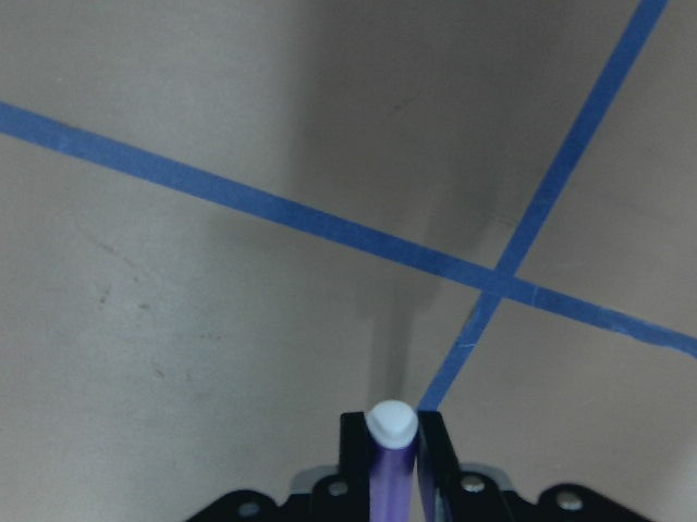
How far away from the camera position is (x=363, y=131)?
0.585 feet

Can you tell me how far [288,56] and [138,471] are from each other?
19.1 centimetres

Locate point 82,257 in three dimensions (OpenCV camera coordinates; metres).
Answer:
(-0.098, -0.002, 0.184)

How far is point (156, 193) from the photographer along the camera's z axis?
178 millimetres

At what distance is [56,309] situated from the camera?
19.1cm

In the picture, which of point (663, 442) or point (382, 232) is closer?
point (382, 232)

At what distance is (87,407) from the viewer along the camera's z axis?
0.21 meters

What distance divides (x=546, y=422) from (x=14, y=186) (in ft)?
0.82

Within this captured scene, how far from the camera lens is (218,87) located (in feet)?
0.54

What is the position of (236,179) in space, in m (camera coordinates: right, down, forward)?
(-0.041, -0.030, 0.179)

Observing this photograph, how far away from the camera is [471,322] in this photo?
22.0cm

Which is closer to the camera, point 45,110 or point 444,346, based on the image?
point 45,110

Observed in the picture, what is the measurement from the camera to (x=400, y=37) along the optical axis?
0.17 meters

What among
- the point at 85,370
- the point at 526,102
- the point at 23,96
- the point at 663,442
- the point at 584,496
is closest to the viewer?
the point at 584,496

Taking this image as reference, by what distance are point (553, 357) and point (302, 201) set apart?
0.458 ft

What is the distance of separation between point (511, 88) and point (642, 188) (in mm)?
73

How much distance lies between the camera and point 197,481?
9.32 inches

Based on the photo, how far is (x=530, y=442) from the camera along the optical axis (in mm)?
257

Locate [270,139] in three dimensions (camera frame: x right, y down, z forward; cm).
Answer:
(-2.8, -4.3, 17.5)

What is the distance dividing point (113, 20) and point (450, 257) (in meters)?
0.14

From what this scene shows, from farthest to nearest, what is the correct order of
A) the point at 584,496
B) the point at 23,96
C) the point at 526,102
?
the point at 526,102 > the point at 23,96 > the point at 584,496

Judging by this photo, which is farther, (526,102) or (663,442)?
(663,442)

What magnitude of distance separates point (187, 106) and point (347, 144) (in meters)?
0.06
